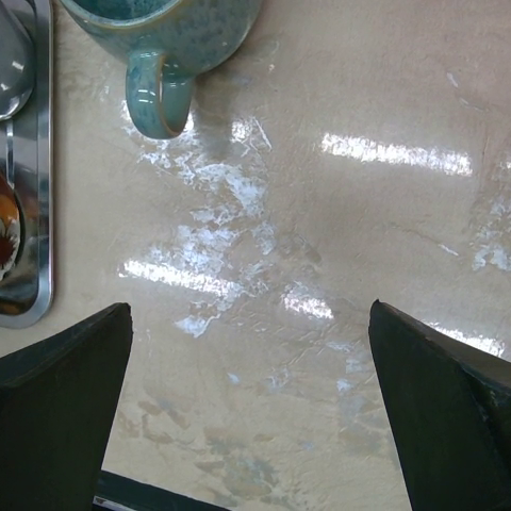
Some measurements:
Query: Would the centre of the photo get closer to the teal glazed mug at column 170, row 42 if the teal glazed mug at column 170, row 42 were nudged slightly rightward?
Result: yes
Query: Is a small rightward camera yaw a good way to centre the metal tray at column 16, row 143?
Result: no
